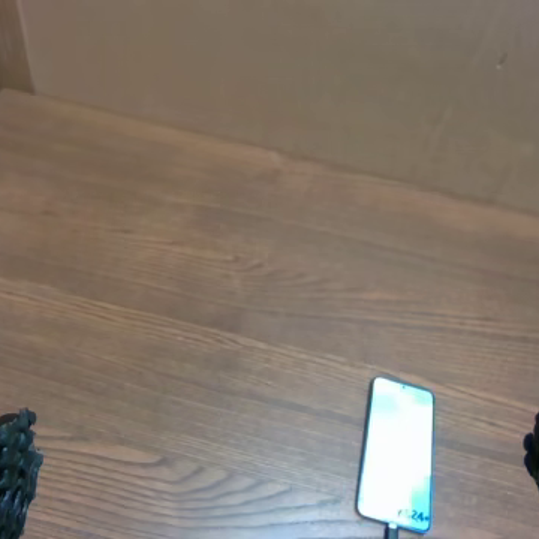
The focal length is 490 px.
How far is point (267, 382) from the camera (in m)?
0.561
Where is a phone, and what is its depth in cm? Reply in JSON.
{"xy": [396, 494], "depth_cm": 50.1}
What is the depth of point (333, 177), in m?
0.813
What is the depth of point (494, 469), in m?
0.538
